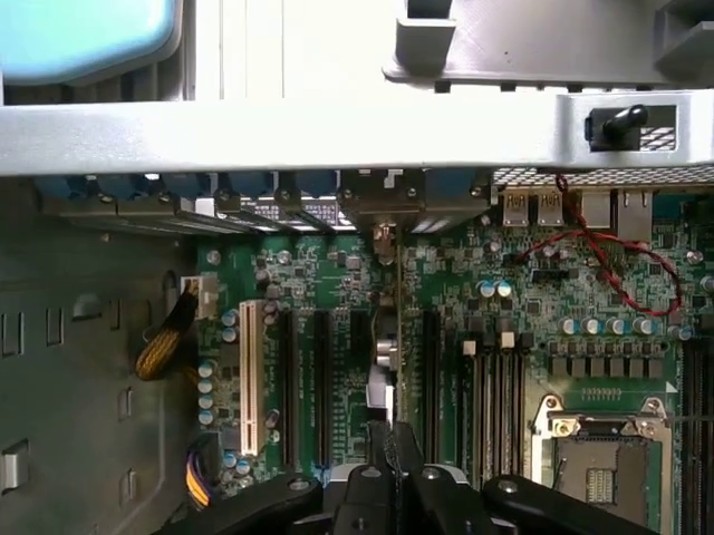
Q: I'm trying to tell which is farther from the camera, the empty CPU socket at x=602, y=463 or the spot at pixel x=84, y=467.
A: empty CPU socket at x=602, y=463
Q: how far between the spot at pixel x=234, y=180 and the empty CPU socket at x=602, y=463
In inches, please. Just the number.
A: 9.8
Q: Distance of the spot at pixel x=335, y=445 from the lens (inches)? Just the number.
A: 10.1
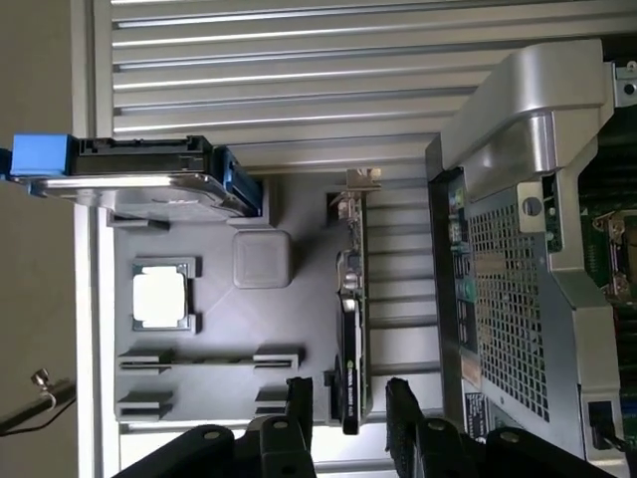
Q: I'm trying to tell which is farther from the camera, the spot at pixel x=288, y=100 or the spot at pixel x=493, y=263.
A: spot at pixel x=288, y=100
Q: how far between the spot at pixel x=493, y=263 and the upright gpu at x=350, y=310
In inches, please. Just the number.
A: 3.7
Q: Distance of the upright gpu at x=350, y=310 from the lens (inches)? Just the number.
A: 10.1
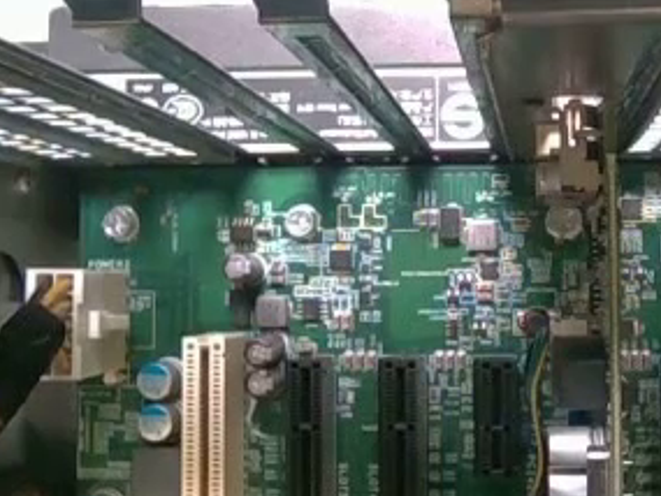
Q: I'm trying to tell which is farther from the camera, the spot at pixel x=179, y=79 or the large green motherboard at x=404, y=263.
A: large green motherboard at x=404, y=263
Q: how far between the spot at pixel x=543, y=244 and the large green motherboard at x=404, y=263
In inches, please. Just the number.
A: 1.2
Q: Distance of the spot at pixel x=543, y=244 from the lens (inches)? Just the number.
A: 7.8
